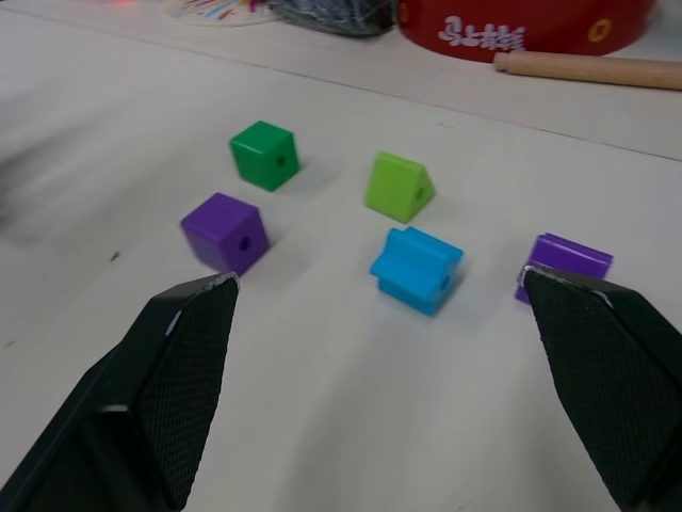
Relative to the camera, is the blue block at (418, 270) farther off than the spot at (78, 164)?
=> nope
What's the depth to the spot at (426, 47)? I need it in cm.
=> about 39.8 centimeters
How far do you reckon the blue block at (418, 270) is from the spot at (37, 193)? I need it in cm.
=> about 27.0 centimeters
The spot at (230, 255) — depth? I need it in cm.
=> about 19.9 centimeters
how far between the spot at (150, 463) and the spot at (395, 470)
I need it in cm.
=> about 10.2 centimeters
How far is the spot at (79, 229) from the spot at (426, 47)? I need it in cm.
=> about 33.7 centimeters
